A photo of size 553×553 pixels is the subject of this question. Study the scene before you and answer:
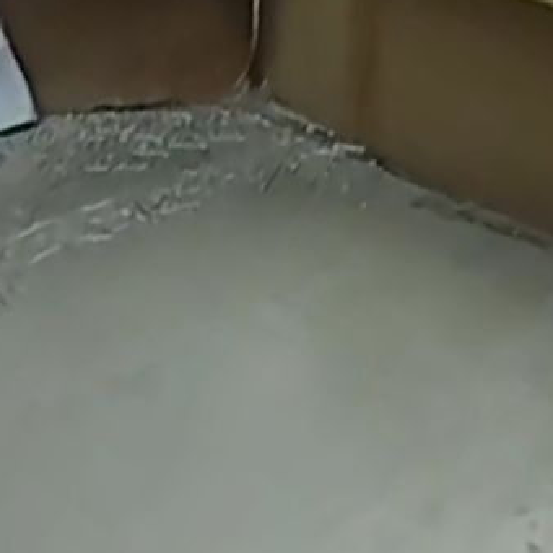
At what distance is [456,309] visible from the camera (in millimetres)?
707

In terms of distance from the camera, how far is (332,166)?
90.5cm

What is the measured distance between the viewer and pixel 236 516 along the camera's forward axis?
0.534 meters

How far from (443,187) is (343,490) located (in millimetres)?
370

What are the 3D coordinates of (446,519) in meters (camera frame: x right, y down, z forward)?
(0.082, 0.117, 0.534)

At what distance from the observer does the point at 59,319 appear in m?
0.697

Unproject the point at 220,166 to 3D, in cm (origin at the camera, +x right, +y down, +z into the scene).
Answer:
(-4.4, -8.7, 89.7)

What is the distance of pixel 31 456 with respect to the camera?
563mm

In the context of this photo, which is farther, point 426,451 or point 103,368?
point 103,368

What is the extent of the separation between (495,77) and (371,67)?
0.138m

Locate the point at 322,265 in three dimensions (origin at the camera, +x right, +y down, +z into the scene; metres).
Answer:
(0.031, -0.007, 0.753)

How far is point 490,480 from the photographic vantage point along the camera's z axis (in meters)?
0.552

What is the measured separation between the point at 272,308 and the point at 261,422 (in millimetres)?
128

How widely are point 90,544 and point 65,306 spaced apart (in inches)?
9.02

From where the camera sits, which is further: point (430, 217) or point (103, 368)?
point (430, 217)

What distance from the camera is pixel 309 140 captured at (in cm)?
95.1

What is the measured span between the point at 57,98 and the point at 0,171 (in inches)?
13.00

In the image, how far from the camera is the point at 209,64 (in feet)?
3.639

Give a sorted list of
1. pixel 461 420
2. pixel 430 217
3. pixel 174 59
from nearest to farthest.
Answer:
pixel 461 420 < pixel 430 217 < pixel 174 59

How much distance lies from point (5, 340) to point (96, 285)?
8.0 centimetres

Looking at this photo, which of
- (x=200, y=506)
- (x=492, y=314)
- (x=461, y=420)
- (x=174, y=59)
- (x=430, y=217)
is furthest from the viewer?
(x=174, y=59)

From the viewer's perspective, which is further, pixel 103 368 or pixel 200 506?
pixel 103 368

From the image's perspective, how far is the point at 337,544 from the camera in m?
0.525
